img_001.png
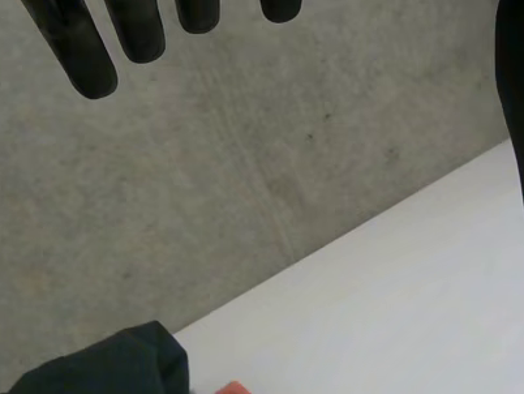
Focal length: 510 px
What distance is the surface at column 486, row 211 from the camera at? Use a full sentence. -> The z-distance from the camera to the surface at column 486, row 211 is 60.0 cm.
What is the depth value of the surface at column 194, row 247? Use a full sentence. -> The camera's distance to the surface at column 194, row 247 comes out to 69.1 cm.
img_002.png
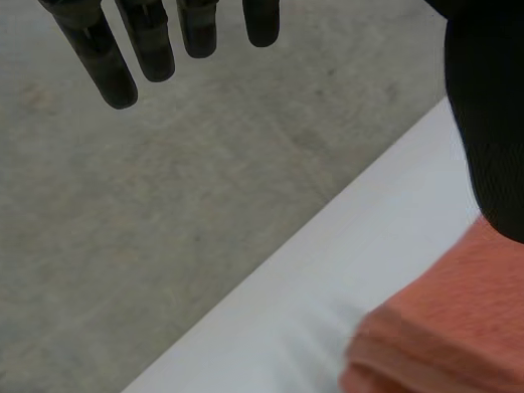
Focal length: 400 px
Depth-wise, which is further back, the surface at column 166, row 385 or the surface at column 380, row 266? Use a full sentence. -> From the camera's viewpoint, the farther of the surface at column 166, row 385 and the surface at column 380, row 266 is the surface at column 166, row 385.
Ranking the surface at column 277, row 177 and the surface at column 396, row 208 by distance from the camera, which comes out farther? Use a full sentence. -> Of the pair the surface at column 277, row 177 and the surface at column 396, row 208, the one farther out is the surface at column 277, row 177.
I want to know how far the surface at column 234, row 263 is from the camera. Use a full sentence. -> The camera is separated from the surface at column 234, row 263 by 63.5 cm.
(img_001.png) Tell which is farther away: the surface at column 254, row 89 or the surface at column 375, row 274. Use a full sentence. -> Measured from the camera, the farther of the surface at column 254, row 89 and the surface at column 375, row 274 is the surface at column 254, row 89.
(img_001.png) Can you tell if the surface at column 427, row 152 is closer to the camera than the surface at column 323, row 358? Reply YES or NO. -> NO
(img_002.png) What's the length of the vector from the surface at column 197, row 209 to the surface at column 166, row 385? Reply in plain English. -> Straight-line distance, the surface at column 197, row 209 to the surface at column 166, row 385: 25.0 cm.
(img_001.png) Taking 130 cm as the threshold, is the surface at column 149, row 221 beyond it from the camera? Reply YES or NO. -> NO
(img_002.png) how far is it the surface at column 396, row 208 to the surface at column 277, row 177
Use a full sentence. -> The segment joining the surface at column 396, row 208 and the surface at column 277, row 177 has a length of 23.9 cm.
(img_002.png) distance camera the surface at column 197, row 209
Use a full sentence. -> Relative to the camera, the surface at column 197, row 209 sits at a depth of 62.0 cm.
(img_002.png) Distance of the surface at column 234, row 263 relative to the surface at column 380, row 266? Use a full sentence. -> Taking depth into account, the surface at column 380, row 266 and the surface at column 234, row 263 are 31.0 cm apart.
